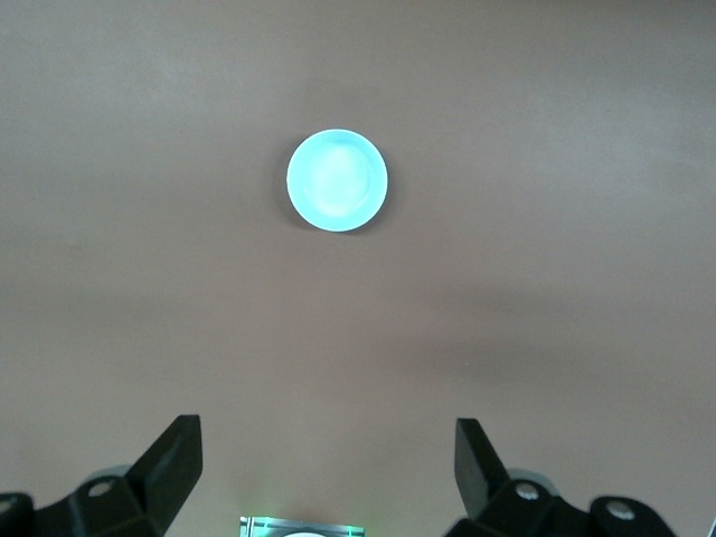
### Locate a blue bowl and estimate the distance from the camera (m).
337,179, 0.55m

